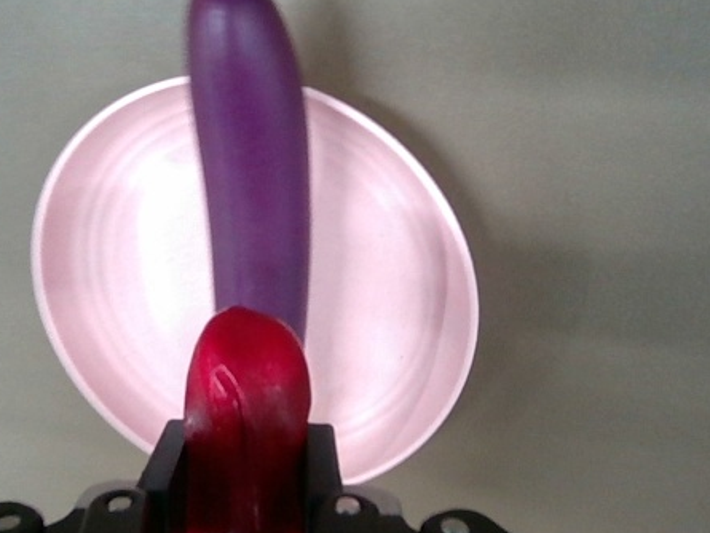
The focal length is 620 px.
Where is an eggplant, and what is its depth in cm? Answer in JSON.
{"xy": [251, 177], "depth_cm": 20.8}
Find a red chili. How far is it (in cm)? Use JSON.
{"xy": [246, 402], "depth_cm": 13.0}
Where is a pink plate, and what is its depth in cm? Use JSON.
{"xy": [394, 307], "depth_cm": 26.7}
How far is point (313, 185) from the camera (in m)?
0.258
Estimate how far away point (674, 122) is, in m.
0.224
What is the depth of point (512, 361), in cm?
27.3
